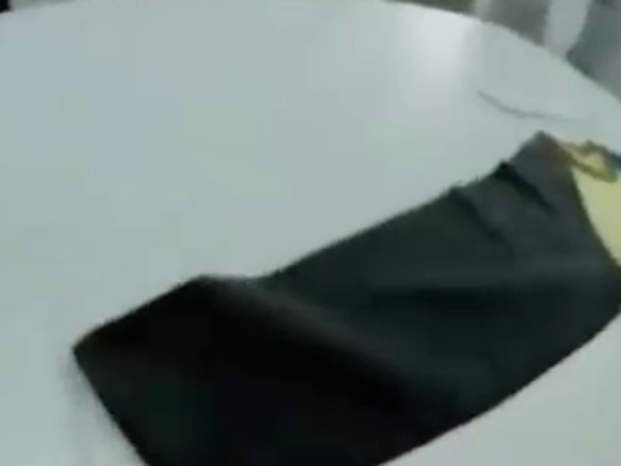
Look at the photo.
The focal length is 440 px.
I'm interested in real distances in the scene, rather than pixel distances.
Q1. For the log: distance between the spot at x=195, y=32 and the spot at x=9, y=297? Round it.
A1. 17 inches

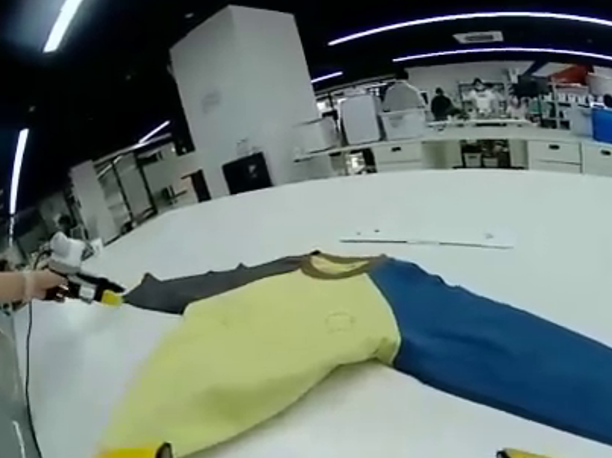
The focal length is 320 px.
Q2. For the log: distance between the spot at x=480, y=299 and the spot at x=252, y=161? Round it.
A2. 104 inches

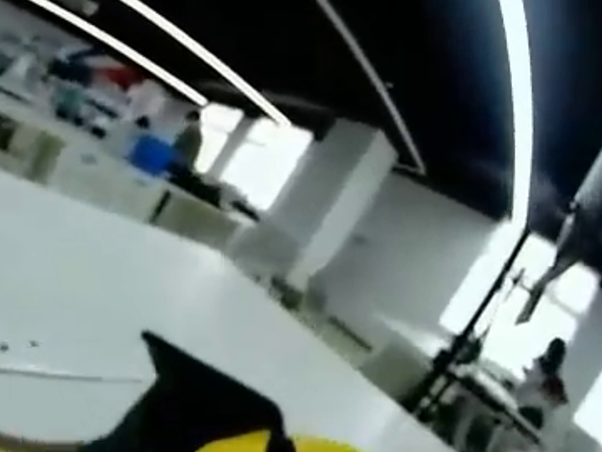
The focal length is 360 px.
Q3. For the log: distance between the spot at x=562, y=375 and the spot at x=49, y=251? Round it.
A3. 192 inches

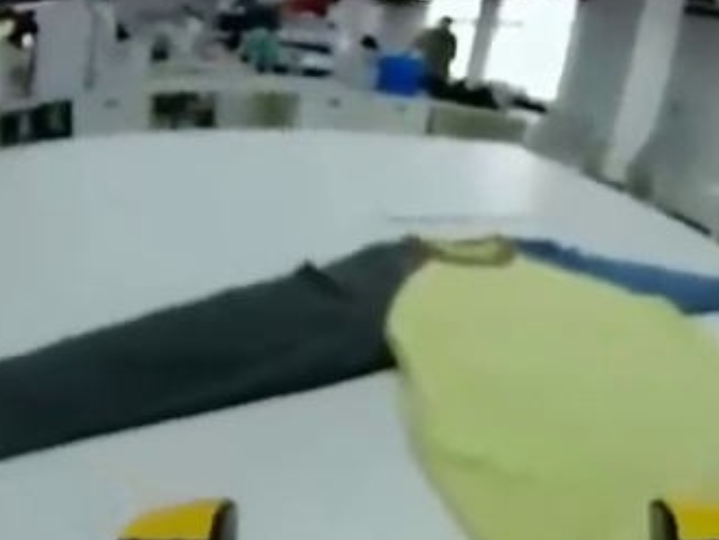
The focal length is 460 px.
Q4. For the log: distance between the spot at x=470, y=149 and the spot at x=134, y=228? Round it.
A4. 36 inches

